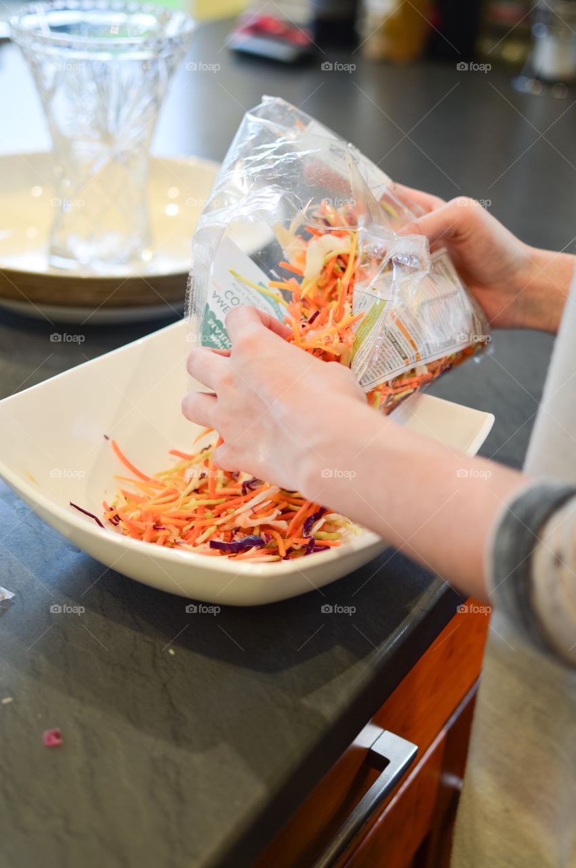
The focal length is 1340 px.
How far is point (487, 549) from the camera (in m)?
0.82
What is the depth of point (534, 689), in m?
0.99
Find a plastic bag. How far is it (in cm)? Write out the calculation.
Position in the image: (327, 259)
Edge pixels: (223, 165), (452, 365)
Span in pixels = √((452 - 223)² + (365 - 165)²) = 304 px
Actual span ≈ 24.9 cm
Distance = focal length × actual span / span in pixels = 1340 × 24.9 / 304 = 109.8 cm
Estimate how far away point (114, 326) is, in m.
1.35
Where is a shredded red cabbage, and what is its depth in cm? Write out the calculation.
Position in the image: (238, 544)
Edge pixels: (210, 547), (263, 542)
Span in pixels = √((263 - 210)² + (547 - 542)²) = 53 px
Actual span ≈ 4.0 cm
Distance = focal length × actual span / span in pixels = 1340 × 4.0 / 53 = 101.1 cm
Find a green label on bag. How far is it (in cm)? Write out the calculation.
Position in the image: (234, 293)
Edge pixels: (214, 348), (247, 255)
Span in pixels = √((247 - 214)² + (348 - 255)²) = 99 px
Actual span ≈ 7.9 cm
Distance = focal length × actual span / span in pixels = 1340 × 7.9 / 99 = 106.9 cm
